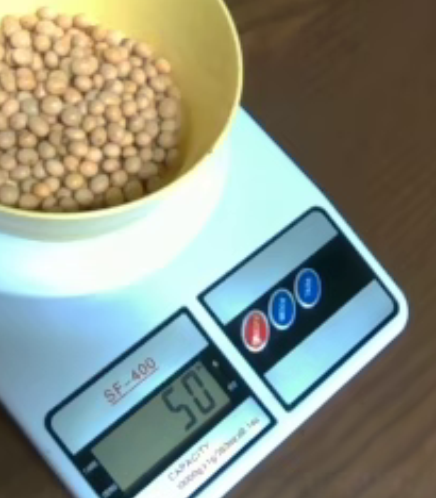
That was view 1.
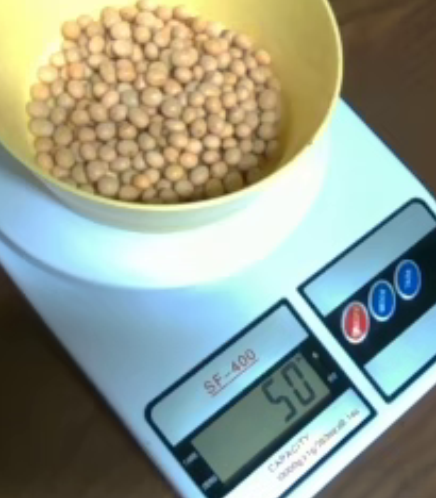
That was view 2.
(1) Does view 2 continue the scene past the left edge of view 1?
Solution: yes
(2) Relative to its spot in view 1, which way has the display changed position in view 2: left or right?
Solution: right
